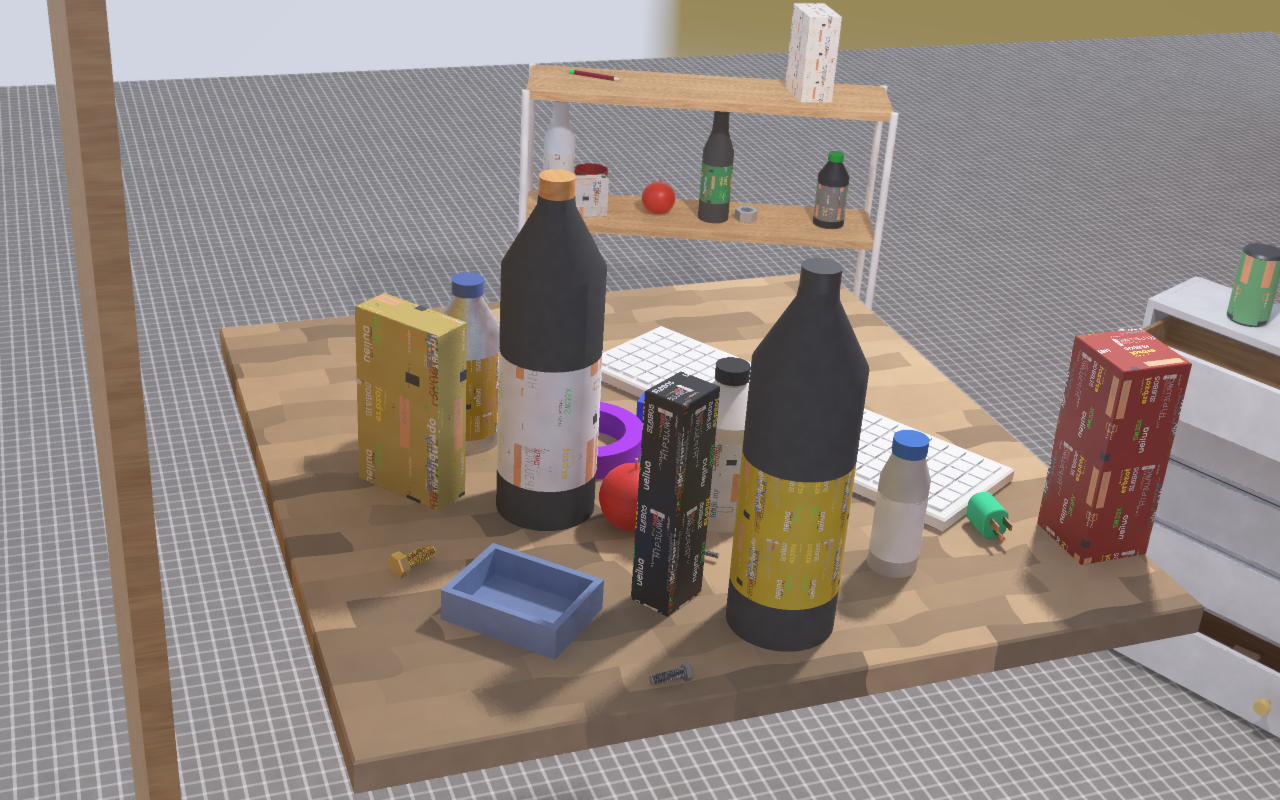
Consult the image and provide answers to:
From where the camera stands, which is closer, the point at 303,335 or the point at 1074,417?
the point at 1074,417

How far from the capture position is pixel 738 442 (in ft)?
4.534

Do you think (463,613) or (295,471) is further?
(295,471)

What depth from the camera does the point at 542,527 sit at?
4.615ft

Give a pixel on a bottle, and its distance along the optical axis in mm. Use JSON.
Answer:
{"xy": [797, 469], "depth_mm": 1197}

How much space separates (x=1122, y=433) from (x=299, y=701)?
1.645 meters

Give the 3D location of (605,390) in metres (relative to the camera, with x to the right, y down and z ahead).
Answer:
(-0.035, -0.010, 1.651)

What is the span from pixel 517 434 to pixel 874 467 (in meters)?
0.352

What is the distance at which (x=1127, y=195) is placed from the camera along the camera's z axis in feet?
16.449

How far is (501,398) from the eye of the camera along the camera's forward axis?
1377 mm

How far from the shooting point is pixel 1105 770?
2.578 meters

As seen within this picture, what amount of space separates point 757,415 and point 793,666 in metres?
0.207

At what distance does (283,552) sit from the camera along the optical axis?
1.391 metres

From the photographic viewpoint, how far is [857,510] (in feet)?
4.825

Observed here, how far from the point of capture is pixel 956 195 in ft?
16.147

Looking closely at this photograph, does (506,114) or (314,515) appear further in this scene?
(506,114)

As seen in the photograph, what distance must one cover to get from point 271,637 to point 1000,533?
1.658m

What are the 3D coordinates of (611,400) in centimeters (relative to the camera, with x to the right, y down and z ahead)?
(-2.9, 0.1, 163.3)
